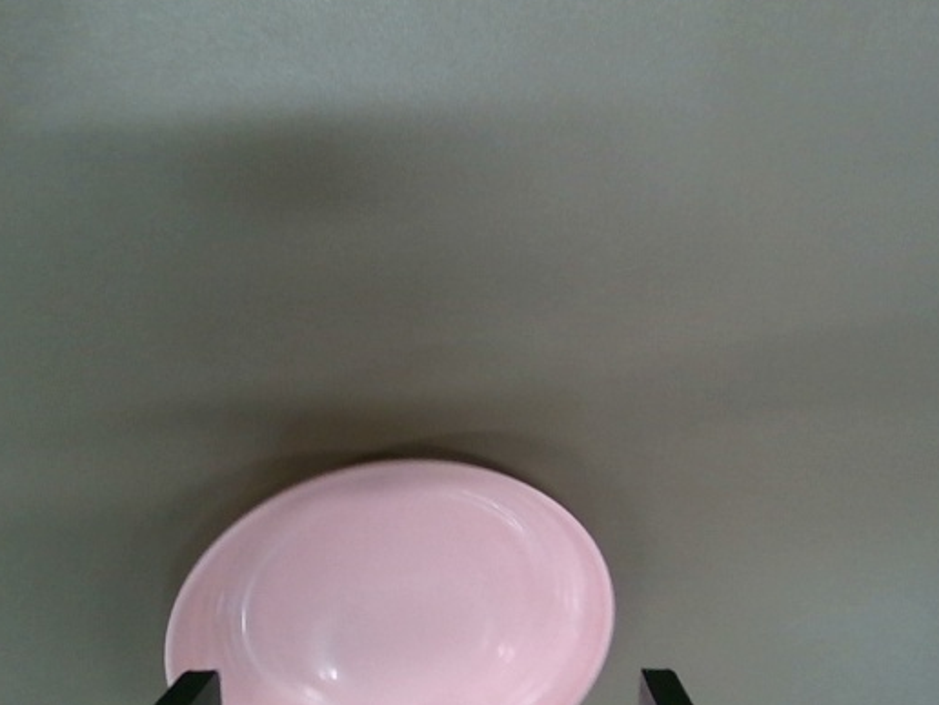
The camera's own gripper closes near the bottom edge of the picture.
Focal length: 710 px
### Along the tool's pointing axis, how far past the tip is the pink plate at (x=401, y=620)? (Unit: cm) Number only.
16.6

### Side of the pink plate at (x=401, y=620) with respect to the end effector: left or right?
left

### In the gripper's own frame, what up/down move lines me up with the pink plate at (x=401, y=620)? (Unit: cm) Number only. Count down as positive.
4.8

